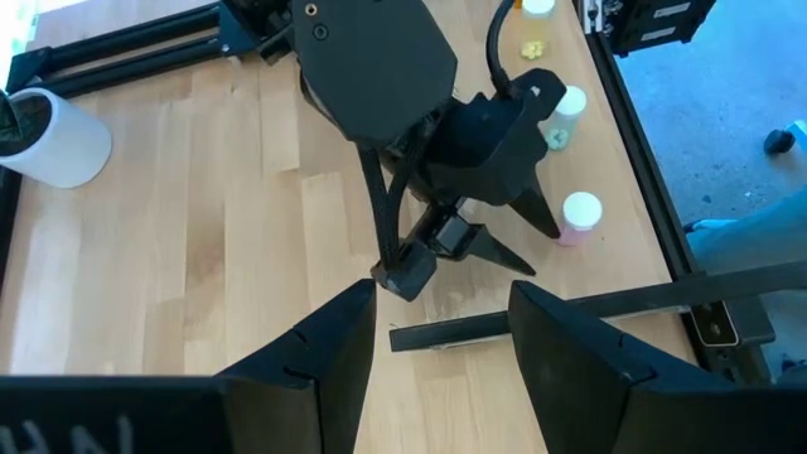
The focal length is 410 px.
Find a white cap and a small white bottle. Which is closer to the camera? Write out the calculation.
White cap: at (581, 206), depth ≈ 28.8 cm
Small white bottle: at (559, 126), depth ≈ 33.8 cm
Depths: 28.8 < 33.8
Closer to the camera: white cap
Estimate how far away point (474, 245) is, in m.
0.27
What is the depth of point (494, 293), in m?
0.34
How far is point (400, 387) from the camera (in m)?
0.37
